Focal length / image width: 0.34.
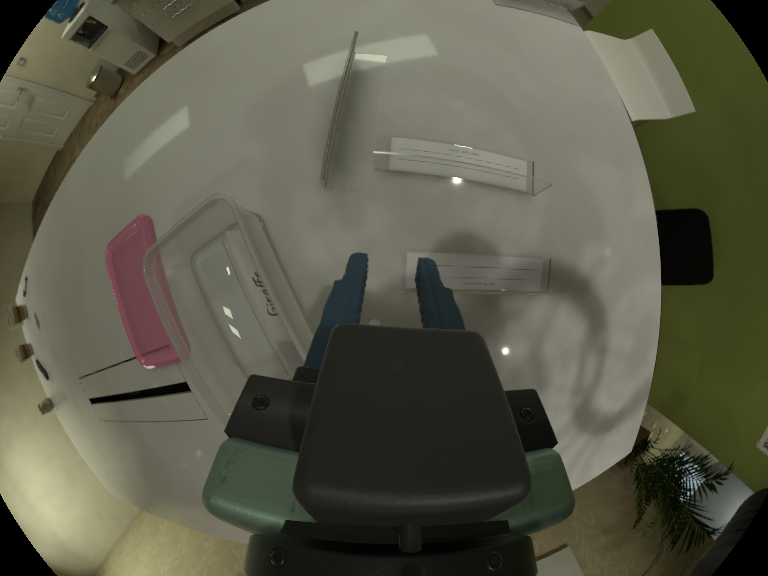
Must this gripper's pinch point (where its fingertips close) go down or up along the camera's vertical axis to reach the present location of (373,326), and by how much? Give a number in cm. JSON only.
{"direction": "down", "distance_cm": 2.1}

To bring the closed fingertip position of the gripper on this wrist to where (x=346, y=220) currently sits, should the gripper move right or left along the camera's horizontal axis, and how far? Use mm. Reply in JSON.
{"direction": "left", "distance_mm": 49}

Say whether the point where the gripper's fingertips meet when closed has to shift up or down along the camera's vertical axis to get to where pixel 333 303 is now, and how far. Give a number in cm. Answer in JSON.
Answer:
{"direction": "down", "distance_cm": 2.0}

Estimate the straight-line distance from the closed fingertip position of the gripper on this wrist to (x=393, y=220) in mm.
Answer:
144

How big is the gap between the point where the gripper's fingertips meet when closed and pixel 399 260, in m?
0.139

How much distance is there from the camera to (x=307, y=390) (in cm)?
6.0

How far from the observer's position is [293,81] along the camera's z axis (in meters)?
0.260

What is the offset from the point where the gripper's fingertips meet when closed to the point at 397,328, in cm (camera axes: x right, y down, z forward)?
(-0.3, 2.1, -11.8)

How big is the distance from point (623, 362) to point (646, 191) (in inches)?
12.59

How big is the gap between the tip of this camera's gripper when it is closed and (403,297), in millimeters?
149

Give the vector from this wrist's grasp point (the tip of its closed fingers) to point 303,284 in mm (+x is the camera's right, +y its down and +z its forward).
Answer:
(-104, 9, 143)

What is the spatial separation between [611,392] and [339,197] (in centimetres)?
58.9

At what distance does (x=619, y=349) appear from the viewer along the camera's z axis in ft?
1.086

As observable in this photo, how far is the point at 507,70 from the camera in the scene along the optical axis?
25.3cm

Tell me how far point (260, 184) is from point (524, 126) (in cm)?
35.5

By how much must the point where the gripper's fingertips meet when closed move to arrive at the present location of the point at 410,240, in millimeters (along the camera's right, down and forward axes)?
(26, -42, 133)

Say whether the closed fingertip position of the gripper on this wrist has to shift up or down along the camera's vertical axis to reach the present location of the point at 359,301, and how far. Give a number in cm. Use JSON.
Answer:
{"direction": "down", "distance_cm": 2.0}

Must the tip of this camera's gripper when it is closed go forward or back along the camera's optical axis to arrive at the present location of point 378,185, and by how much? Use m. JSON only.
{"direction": "forward", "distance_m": 0.121}

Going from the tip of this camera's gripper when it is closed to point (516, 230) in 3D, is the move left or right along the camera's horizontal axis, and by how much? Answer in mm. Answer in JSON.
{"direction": "right", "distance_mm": 162}

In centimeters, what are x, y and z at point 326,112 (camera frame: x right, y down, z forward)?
(-7.2, -21.8, 27.1)
